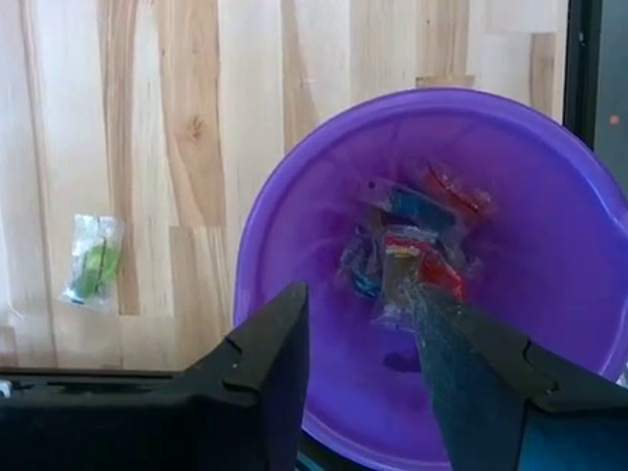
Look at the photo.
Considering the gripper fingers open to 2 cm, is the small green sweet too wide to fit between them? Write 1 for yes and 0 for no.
1
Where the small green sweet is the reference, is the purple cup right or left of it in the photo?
right
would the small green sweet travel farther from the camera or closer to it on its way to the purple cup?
closer
